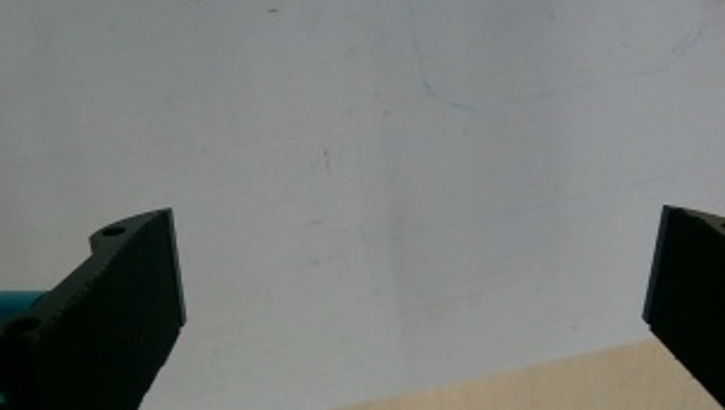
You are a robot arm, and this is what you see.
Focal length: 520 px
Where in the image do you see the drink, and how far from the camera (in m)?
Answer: I don't see any drink in this image.
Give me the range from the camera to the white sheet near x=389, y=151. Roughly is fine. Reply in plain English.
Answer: Along the camera's viewing axis, the white sheet near x=389, y=151 is 0.32 m out.
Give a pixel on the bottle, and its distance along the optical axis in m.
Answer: This image doesn't seem to have a bottle in it.
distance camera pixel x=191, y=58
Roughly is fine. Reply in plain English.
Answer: The estimated depth of pixel x=191, y=58 from the camera is 0.28 m.
